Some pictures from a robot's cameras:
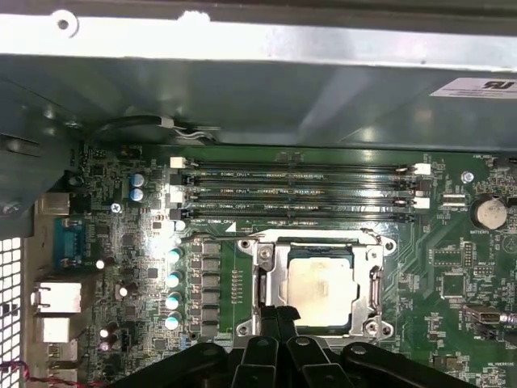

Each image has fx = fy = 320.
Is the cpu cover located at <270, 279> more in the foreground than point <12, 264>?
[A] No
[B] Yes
A
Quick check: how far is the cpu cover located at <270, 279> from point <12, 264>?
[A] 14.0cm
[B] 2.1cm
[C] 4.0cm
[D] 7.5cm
A
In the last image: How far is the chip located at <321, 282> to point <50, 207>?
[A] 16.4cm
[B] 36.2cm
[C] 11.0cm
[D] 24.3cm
A
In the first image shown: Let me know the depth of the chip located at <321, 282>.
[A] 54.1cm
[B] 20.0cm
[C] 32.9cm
B
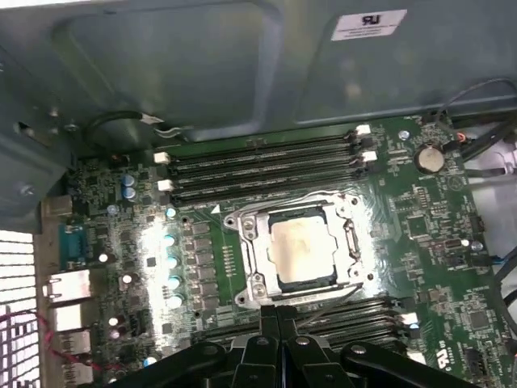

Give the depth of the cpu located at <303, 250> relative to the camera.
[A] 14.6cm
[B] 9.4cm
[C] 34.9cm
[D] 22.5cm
D
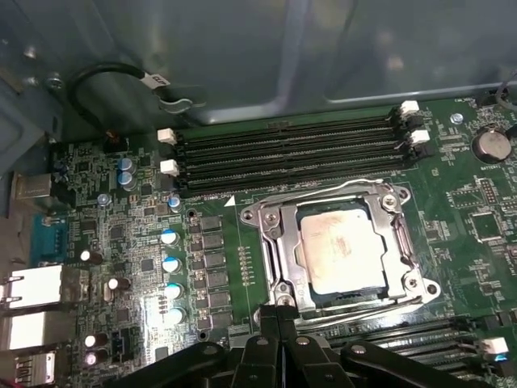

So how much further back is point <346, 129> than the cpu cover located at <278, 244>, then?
2.7cm
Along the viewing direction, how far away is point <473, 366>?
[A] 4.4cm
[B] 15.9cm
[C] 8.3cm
B
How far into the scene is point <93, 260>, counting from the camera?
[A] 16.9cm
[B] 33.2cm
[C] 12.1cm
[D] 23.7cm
A
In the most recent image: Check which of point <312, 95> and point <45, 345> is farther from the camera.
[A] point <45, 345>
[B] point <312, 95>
B
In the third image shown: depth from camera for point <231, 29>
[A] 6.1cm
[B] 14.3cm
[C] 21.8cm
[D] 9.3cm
B
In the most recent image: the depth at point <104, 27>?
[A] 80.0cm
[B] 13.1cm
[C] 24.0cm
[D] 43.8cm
B
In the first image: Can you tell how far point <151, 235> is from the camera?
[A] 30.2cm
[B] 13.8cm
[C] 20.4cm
C
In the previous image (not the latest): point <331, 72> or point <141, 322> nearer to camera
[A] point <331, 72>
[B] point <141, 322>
A
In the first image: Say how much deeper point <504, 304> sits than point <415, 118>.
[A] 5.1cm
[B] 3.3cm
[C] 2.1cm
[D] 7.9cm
D
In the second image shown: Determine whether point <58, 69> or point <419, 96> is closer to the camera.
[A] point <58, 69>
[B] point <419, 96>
A
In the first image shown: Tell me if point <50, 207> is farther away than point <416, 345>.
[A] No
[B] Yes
A
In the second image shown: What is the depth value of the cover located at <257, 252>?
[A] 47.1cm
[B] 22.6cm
B
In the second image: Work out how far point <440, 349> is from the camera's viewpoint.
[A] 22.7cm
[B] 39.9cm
A
